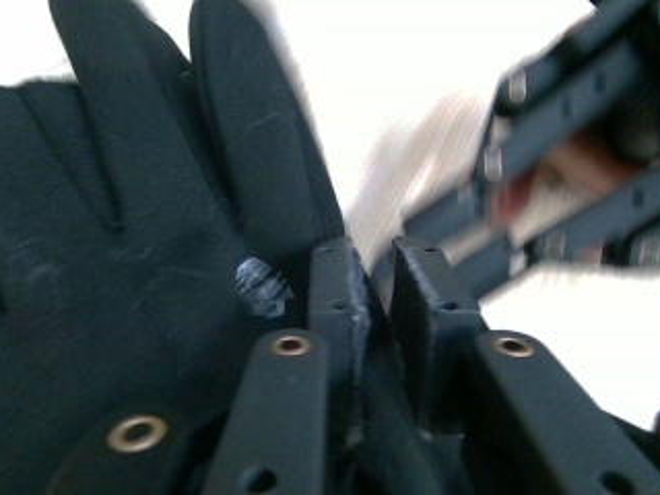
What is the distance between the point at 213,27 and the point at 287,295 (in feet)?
0.274

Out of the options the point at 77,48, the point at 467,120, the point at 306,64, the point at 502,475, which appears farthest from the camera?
the point at 467,120

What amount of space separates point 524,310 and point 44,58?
0.587ft

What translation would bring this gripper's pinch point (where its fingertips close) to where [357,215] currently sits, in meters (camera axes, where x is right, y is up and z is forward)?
(-0.001, 0.019, 0.050)

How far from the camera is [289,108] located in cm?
13.7

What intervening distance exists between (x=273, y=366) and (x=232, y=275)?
45 millimetres

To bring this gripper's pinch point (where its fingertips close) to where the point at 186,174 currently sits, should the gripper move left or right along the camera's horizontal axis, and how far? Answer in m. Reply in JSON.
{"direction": "left", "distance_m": 0.045}

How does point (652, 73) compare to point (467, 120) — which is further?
point (467, 120)

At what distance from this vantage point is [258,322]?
4.27 inches

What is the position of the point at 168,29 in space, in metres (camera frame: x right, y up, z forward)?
(-0.051, 0.068, 0.139)

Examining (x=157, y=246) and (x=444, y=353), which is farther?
(x=157, y=246)

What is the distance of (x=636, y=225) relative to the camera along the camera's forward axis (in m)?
0.110

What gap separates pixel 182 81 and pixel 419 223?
78 millimetres

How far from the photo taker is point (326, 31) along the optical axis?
197mm

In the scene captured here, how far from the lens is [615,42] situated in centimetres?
11.9

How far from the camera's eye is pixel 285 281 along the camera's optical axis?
0.384 feet

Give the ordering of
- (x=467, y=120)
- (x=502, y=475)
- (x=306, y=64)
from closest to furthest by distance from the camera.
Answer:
(x=502, y=475) < (x=306, y=64) < (x=467, y=120)

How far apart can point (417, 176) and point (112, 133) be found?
0.118 meters

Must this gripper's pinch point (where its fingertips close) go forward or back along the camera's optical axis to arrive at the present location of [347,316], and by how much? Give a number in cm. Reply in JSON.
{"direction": "back", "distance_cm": 4.0}

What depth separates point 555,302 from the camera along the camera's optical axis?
7.46 inches

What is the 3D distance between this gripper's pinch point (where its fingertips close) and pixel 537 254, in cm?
4.4

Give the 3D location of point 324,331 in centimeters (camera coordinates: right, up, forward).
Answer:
(-0.1, -1.4, 7.4)

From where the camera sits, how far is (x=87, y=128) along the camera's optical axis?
0.105 meters

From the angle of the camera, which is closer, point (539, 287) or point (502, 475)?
point (502, 475)

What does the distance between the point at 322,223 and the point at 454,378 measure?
2.71 inches

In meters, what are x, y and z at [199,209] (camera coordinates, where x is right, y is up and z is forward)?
(-0.031, 0.009, 0.106)

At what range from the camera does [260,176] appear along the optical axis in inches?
4.72
